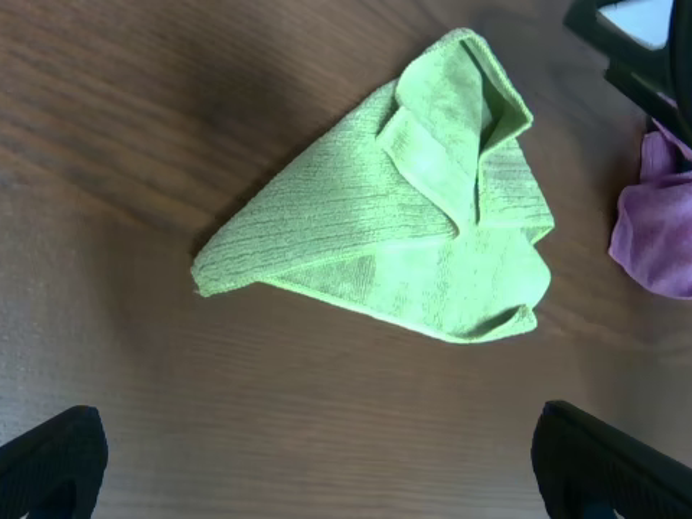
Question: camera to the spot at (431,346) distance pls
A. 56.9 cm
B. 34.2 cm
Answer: B. 34.2 cm

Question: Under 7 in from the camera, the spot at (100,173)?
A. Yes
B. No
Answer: B. No

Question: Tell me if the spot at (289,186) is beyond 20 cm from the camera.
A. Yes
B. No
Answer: A. Yes

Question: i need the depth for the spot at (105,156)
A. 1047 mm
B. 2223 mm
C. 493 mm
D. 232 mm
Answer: D. 232 mm

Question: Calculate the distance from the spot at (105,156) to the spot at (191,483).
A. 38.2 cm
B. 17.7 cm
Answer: B. 17.7 cm

